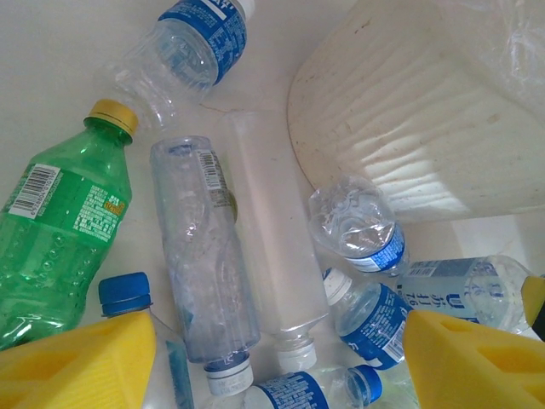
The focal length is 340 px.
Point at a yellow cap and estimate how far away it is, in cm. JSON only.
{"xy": [108, 110], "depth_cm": 22.1}
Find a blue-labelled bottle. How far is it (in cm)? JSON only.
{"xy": [123, 294], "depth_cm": 20.9}
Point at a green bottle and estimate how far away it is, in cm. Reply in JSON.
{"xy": [65, 209], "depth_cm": 18.2}
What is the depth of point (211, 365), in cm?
22.9
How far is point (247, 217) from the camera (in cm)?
25.4
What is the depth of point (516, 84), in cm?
13.2
